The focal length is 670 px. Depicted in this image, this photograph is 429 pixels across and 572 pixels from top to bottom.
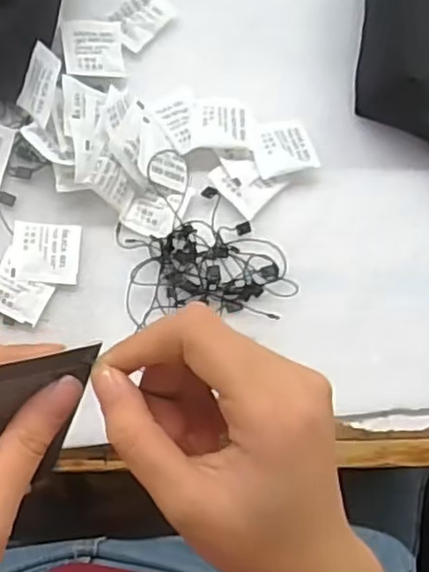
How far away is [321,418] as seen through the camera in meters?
0.222

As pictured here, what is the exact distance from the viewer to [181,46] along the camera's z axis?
0.484 meters

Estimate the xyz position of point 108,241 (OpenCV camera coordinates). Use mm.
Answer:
(-69, -27, 437)

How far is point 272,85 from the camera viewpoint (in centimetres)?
48.8

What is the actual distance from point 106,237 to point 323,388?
0.243m

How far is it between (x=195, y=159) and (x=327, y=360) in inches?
6.12

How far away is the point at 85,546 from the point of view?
1.397 feet

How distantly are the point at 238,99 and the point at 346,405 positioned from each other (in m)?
0.214

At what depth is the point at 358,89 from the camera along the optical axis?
1.593ft

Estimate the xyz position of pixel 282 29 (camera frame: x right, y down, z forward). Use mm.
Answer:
(40, -165, 497)

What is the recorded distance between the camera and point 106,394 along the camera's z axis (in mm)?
231

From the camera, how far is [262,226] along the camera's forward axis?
463 mm

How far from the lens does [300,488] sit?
220 mm

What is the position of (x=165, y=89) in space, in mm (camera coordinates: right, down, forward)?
(-36, -127, 474)

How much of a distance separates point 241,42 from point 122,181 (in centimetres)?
13.1

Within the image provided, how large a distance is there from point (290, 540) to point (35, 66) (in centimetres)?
33.2

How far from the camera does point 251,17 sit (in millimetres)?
495
